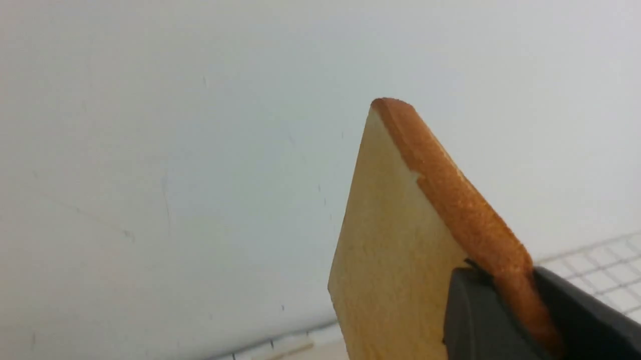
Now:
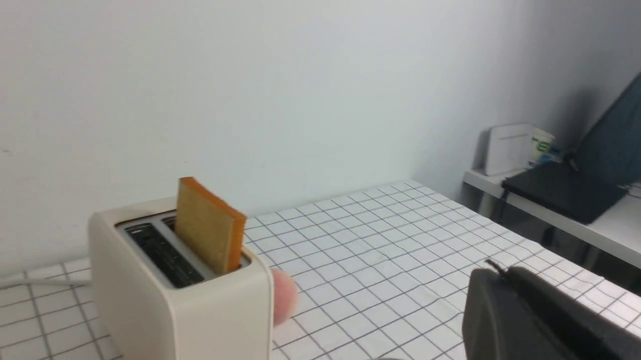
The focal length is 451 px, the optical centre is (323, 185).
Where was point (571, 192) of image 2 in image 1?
out of view
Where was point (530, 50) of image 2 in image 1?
out of view
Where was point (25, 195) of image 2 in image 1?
[144, 280]
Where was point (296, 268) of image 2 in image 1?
out of view
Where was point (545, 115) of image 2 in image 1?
out of view
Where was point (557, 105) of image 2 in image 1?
out of view
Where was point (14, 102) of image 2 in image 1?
[125, 172]
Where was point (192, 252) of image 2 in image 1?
out of view
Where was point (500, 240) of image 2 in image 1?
out of view
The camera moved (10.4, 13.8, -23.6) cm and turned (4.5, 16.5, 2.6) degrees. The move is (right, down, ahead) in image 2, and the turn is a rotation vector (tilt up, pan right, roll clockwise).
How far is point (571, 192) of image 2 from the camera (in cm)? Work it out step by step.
In image 1: out of view, so can't triangulate
Estimated depth ≈ 121.9 cm
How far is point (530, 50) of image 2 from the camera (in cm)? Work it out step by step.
In image 1: out of view, so can't triangulate
Estimated depth ≈ 122.5 cm
